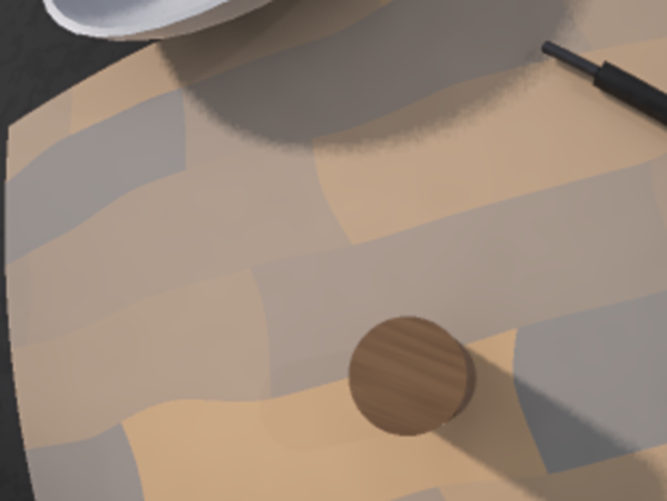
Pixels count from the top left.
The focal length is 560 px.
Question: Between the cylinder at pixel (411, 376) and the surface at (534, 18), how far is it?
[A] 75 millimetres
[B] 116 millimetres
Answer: [B]

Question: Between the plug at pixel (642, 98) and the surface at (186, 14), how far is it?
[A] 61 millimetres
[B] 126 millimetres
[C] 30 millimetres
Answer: [B]

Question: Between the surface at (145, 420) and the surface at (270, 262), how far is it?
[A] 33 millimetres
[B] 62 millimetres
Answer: [B]

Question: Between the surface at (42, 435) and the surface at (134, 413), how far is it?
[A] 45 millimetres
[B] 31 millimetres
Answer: [A]

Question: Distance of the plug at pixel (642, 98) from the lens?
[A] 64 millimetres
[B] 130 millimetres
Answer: [B]

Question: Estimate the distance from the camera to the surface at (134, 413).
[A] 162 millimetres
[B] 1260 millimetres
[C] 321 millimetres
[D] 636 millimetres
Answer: [A]

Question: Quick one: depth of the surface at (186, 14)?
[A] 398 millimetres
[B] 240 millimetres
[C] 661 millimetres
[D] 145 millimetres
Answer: [D]

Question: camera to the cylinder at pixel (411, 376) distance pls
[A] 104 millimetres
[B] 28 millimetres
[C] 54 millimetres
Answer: [A]

